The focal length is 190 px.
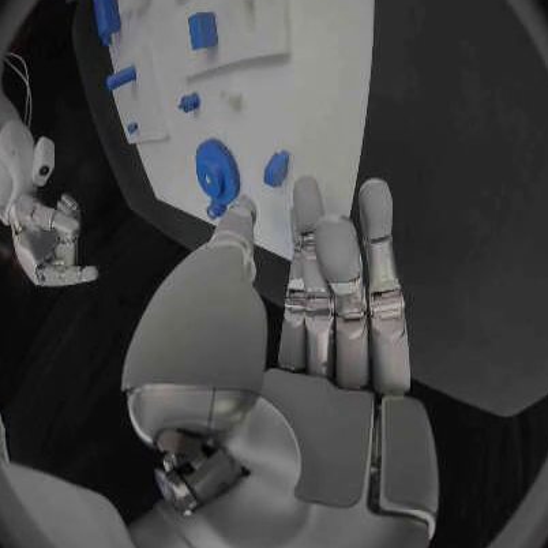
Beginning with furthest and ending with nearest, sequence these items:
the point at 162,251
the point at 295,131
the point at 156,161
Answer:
the point at 162,251, the point at 156,161, the point at 295,131

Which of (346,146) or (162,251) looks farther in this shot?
(162,251)

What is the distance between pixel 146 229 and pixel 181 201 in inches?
34.09

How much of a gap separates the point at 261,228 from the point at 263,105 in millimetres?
109

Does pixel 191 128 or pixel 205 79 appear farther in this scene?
pixel 191 128

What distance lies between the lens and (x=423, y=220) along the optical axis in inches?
4.31

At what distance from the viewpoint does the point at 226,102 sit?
130 mm

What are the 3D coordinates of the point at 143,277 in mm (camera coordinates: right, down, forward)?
(-585, 17, 712)

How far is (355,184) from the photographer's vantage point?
12.3cm

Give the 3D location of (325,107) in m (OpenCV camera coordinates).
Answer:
(0.034, -0.088, 0.100)

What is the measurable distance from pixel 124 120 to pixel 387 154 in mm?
374

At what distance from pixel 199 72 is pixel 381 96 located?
0.495 ft

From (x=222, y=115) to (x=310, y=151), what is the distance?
87 mm

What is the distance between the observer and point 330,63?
0.263ft

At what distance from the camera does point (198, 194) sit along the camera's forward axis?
241 millimetres

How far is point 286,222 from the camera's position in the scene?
183 mm

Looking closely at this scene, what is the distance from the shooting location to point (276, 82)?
10.3cm

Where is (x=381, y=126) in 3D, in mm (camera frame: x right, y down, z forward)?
(69, -75, 92)

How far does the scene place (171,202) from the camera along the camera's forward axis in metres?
0.31

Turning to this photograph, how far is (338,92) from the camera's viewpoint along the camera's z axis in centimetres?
8.9

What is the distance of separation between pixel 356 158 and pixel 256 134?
0.08 meters

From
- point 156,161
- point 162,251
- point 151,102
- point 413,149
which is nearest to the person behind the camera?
point 413,149

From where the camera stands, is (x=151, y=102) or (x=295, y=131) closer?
(x=295, y=131)
